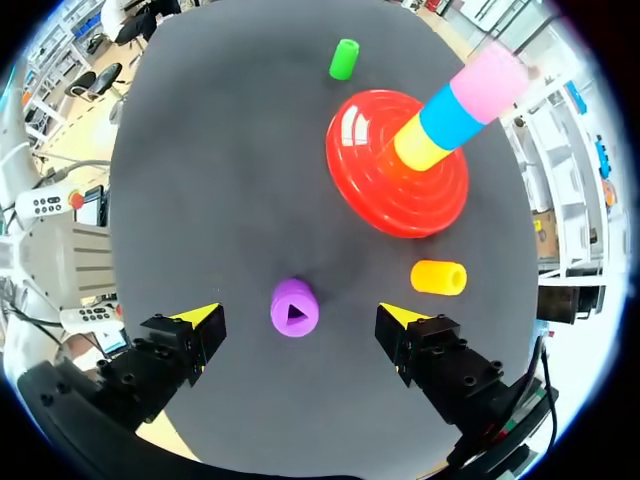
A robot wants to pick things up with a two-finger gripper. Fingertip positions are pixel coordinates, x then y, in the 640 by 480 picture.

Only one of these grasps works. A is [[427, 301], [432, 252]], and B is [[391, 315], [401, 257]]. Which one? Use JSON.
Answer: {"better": "A", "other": "misses"}

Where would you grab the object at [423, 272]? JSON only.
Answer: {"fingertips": [[431, 303], [439, 250]]}

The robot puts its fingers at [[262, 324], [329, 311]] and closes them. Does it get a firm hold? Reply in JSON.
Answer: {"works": true}

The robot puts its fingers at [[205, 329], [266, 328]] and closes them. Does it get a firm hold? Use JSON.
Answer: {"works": false, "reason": "misses"}

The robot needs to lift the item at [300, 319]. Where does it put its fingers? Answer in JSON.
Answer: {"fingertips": [[260, 306], [326, 299]]}

